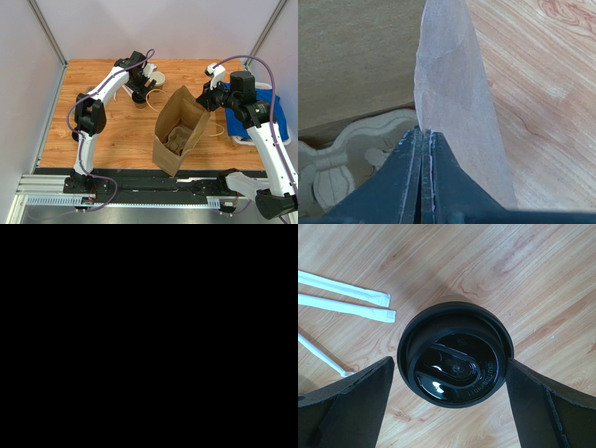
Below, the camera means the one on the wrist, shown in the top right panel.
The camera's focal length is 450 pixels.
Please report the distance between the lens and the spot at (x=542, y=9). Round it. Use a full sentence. The depth at the spot at (x=542, y=9) is 46 cm.
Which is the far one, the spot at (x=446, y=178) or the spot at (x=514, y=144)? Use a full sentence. Comparing how far the spot at (x=446, y=178) and the spot at (x=514, y=144) are from the camera, the farther is the spot at (x=514, y=144).
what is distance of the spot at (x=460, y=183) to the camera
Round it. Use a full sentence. The range from the camera to the spot at (x=460, y=183) is 10 cm.
